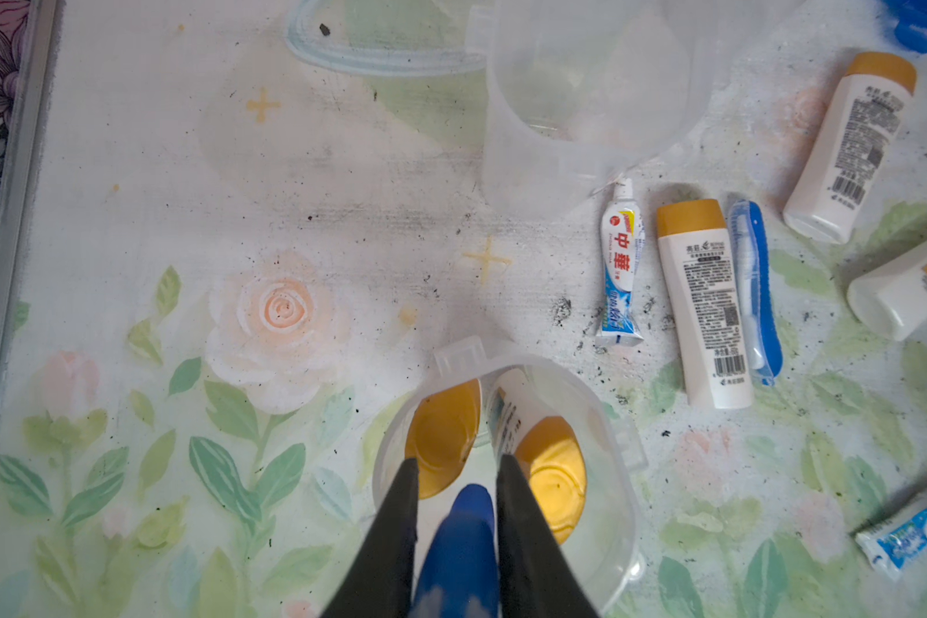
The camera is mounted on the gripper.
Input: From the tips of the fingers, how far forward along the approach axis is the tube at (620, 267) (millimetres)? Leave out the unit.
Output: 152
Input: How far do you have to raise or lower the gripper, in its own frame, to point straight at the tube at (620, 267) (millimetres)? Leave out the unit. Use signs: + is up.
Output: -24
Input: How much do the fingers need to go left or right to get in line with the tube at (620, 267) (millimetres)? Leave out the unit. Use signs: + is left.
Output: -98
